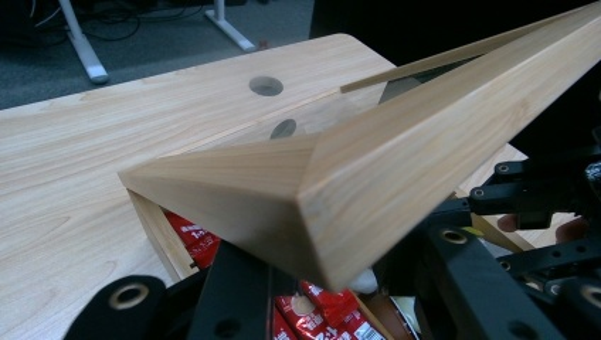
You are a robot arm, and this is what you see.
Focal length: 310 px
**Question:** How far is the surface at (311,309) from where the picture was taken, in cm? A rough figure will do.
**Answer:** 18cm

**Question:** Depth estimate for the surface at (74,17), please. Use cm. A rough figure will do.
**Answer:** 144cm

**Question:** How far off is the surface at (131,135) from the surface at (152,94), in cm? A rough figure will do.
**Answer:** 8cm

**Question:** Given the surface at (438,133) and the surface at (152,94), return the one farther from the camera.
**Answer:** the surface at (152,94)

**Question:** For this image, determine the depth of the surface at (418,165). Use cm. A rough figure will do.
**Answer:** 6cm

